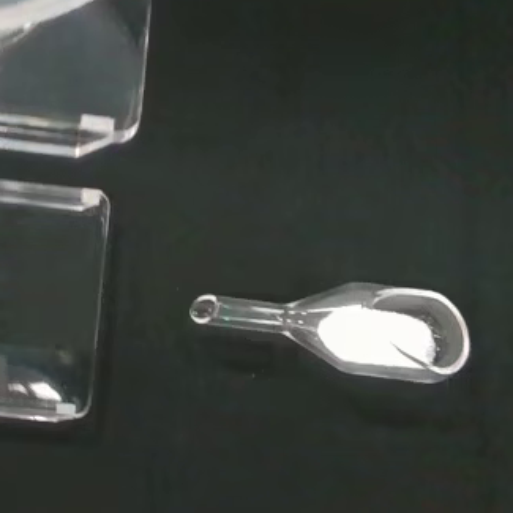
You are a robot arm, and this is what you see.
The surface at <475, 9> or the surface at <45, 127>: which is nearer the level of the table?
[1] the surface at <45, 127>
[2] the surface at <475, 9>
[2] the surface at <475, 9>
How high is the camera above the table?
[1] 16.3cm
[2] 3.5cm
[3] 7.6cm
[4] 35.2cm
[4] 35.2cm
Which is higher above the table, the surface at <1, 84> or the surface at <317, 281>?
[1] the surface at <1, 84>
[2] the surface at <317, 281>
[1] the surface at <1, 84>
